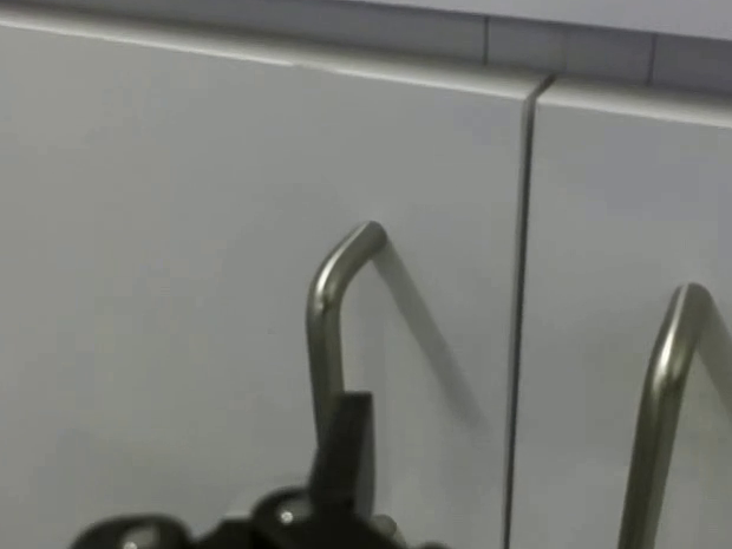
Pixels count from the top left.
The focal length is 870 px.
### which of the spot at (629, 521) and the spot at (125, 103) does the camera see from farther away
spot at (125, 103)

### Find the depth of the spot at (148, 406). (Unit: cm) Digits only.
31.6

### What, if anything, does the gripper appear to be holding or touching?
Possibly a metal handle; contact is unclear.

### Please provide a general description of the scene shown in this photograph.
The photograph shows a close view of two adjacent white cabinet doors, each fitted with a curved metal handle. Part of a dark gripper is visible at the bottom edge, in front of the left-hand door. A tiled surface can be seen behind the tops of the doors.

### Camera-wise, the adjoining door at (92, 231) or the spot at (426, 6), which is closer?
spot at (426, 6)

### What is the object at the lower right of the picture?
It is a curved metal handle.

